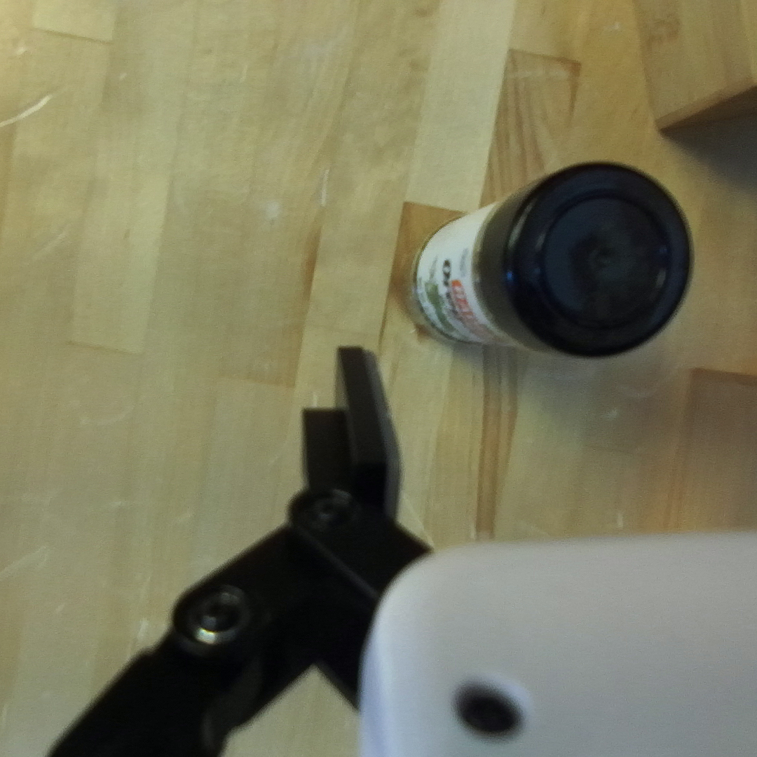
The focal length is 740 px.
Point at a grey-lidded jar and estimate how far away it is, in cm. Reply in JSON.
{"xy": [552, 272], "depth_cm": 16.5}
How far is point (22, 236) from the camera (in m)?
0.262
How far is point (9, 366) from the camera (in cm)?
26.4
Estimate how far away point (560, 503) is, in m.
0.282
